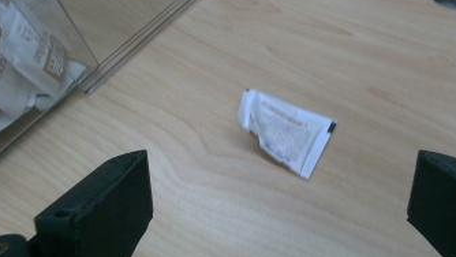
How far back from the lens is the small white sachet? 8 inches
